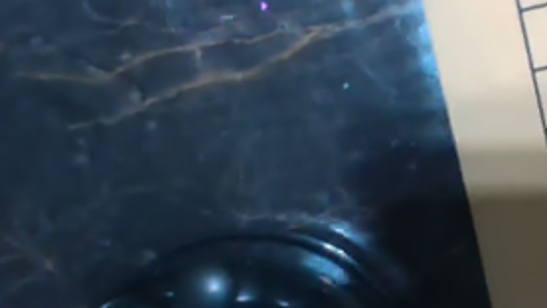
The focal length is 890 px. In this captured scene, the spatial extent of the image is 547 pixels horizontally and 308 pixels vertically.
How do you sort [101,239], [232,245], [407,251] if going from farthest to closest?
[101,239] > [407,251] > [232,245]

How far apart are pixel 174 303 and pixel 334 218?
0.229 feet

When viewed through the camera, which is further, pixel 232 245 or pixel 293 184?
pixel 293 184

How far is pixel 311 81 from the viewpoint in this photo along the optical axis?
0.338 metres

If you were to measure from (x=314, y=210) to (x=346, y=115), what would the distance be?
0.126ft

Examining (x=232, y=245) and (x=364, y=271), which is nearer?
(x=232, y=245)

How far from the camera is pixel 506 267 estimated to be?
33.0 centimetres

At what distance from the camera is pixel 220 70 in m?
0.345

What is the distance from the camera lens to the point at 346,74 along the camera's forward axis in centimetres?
33.5

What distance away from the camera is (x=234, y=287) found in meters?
0.308

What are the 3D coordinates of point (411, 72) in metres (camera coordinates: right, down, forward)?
(0.051, -0.031, 0.330)

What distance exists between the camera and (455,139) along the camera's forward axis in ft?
1.079

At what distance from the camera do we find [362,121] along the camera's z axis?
0.336 m

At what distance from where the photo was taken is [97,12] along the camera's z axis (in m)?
0.353

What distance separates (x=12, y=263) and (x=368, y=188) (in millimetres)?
144

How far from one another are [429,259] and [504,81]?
0.073 m

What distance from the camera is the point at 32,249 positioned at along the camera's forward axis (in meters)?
0.368

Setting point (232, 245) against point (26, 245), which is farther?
point (26, 245)

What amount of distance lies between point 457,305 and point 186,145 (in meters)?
0.120

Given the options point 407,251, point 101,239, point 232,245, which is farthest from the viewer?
point 101,239

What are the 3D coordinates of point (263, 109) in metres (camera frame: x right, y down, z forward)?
(-0.004, -0.017, 0.343)

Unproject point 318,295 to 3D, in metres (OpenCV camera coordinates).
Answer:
(0.015, 0.047, 0.298)

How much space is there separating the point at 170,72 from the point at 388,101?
83mm
